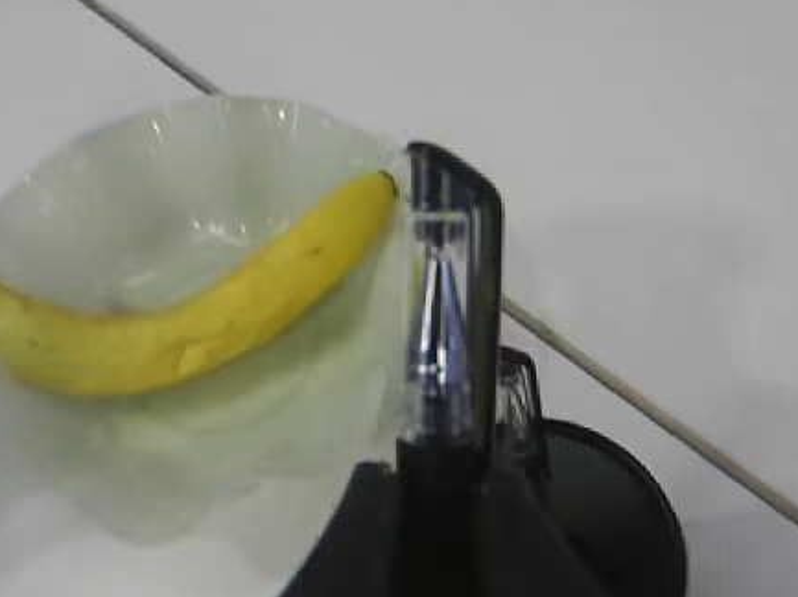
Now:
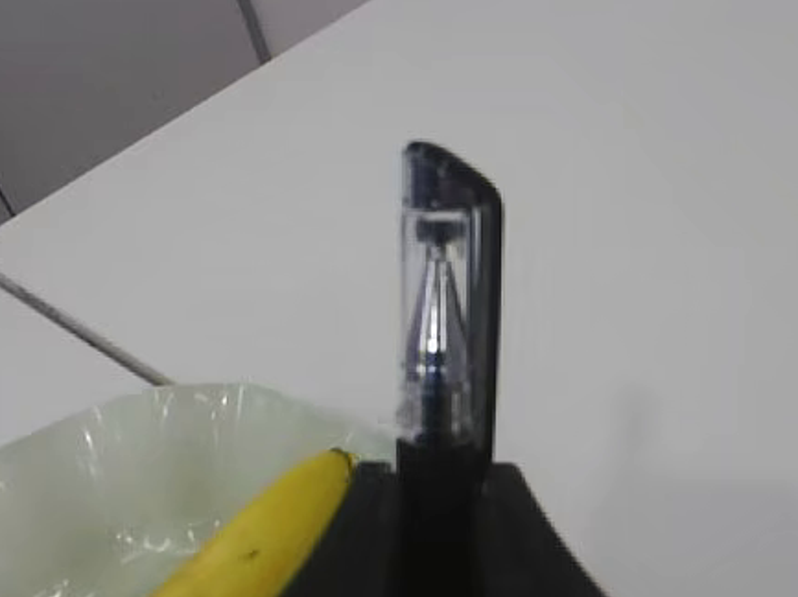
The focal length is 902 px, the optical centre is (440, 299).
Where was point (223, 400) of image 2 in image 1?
[281, 114]
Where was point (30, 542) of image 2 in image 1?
[111, 218]
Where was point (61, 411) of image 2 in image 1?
[113, 100]
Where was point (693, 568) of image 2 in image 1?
[668, 295]
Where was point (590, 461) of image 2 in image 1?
[594, 200]
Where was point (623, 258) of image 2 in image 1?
[647, 13]
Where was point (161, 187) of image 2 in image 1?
out of view
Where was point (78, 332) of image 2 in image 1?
[117, 22]
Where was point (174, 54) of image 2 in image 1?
out of view
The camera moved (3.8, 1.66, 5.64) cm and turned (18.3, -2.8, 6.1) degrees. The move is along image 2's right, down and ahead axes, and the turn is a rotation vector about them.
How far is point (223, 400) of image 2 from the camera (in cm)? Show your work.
Match in image 1: (281, 114)
Lens distortion: small
With the camera's turn undone = (281, 114) rotated by (-18.3, 2.8, -6.1) degrees = (325, 420)
Disparity in x = 325 - 223 = 102 px
Pixels from centre = 325 - 440 = -115 px
Depth = (focal length × move right - pixels from centre × move ahead) / disparity = (902 × 3.8 - (-115) × 5.64) / 102 = (3427.6 - (-648.6)) / 102 = 4076.2 / 102 = 40.0 cm
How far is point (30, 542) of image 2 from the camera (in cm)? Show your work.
Match in image 1: (111, 218)
Lens distortion: small
With the camera's turn undone = (111, 218) rotated by (-18.3, 2.8, -6.1) degrees = (160, 543)
Disparity in x = 160 - 30 = 130 px
Pixels from centre = 160 - 440 = -280 px
Depth = (focal length × move right - pixels from centre × move ahead) / disparity = (902 × 3.8 - (-280) × 5.64) / 130 = (3427.6 - (-1579.2)) / 130 = 5006.8 / 130 = 38.5 cm
